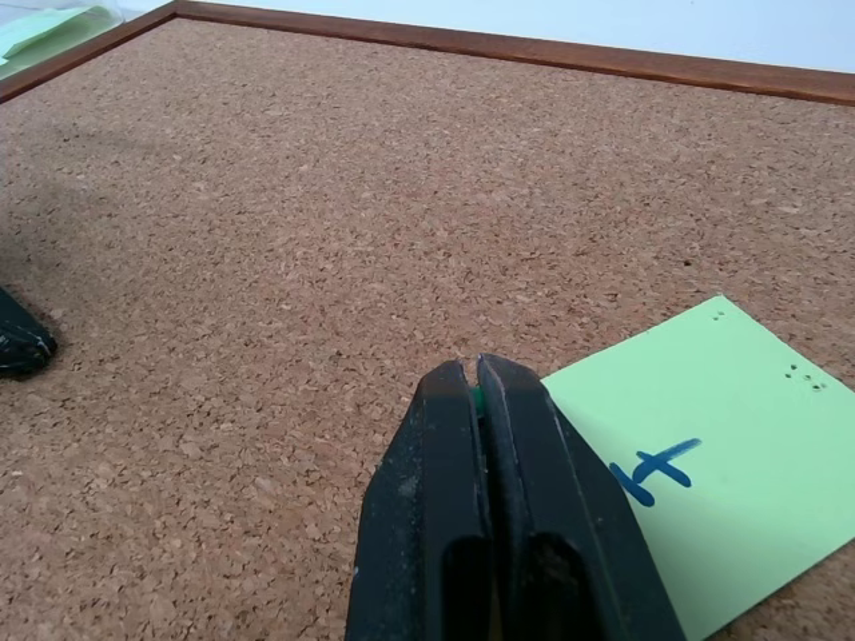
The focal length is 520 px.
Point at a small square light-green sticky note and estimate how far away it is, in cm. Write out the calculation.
Position in the image: (750, 506)
Edge pixels: (662, 323), (802, 572)
Span in the image = sqrt((802 - 662)**2 + (572 - 323)**2) = 286 px
True span ~ 5.2 cm
Depth = focal length * true span / span in the image = 520 * 5.2 / 286 = 9.5 cm
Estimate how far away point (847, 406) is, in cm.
9.7
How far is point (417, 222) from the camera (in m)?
0.15
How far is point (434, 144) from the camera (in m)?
0.17
